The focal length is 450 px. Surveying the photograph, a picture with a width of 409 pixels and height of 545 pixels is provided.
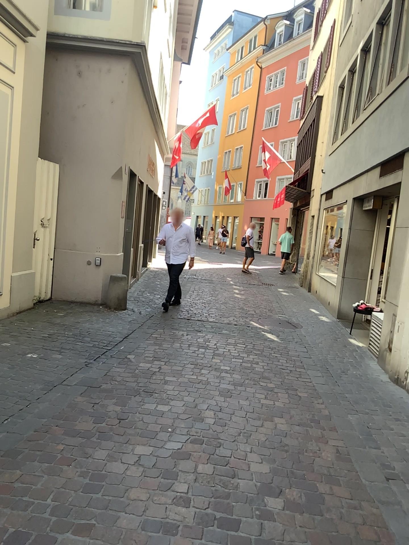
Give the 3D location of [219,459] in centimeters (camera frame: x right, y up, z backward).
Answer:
(9, -115, -277)

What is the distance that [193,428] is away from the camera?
318cm

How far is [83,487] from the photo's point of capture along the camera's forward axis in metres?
2.36

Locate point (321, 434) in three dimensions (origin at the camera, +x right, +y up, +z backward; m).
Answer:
(0.86, -1.20, -3.35)

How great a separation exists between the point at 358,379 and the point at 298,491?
8.34ft

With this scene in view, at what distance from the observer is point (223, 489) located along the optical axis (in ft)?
8.06

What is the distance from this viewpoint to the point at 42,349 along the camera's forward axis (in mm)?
4668

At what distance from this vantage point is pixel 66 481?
240cm

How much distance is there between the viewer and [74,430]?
2996mm

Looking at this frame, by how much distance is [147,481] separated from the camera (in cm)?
246

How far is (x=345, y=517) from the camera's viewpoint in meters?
2.35

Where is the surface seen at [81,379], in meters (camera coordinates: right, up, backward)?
(-1.09, -0.95, -3.97)

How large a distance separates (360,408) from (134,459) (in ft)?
7.20

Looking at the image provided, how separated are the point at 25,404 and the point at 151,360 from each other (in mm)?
1544

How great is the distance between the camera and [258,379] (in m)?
4.45
